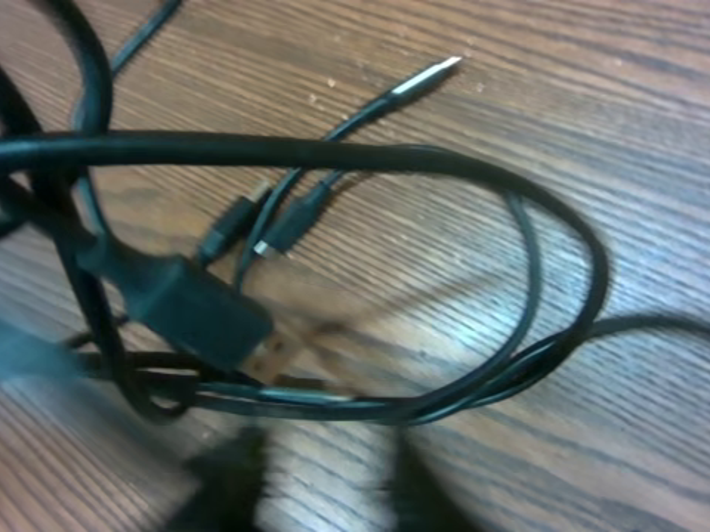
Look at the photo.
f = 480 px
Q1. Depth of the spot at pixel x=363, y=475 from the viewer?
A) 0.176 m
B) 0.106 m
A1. A

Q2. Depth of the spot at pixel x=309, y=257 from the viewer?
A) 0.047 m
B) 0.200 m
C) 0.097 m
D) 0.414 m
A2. B

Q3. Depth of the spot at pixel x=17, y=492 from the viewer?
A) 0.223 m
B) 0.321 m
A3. A

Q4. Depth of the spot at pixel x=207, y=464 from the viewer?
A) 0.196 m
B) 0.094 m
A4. A

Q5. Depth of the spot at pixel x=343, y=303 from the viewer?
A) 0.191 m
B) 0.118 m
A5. A

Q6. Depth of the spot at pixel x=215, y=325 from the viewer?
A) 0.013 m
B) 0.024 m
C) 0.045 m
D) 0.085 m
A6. D

